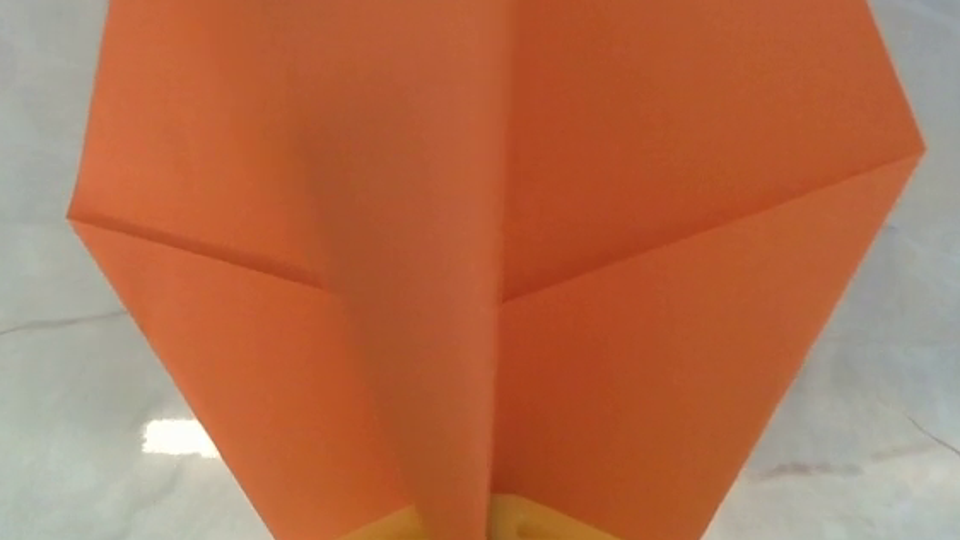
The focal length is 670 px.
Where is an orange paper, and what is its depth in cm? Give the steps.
Position in the image: (492, 175)
Edges: (81, 233), (873, 233)
Size in the image = 873 - 81 = 792 px
Actual size ≈ 11.3 cm
Depth = focal length · actual size / size in the image = 670 · 11.3 / 792 = 9.6 cm
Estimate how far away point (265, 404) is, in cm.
10.2
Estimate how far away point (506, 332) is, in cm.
9.8
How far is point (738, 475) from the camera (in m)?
0.106
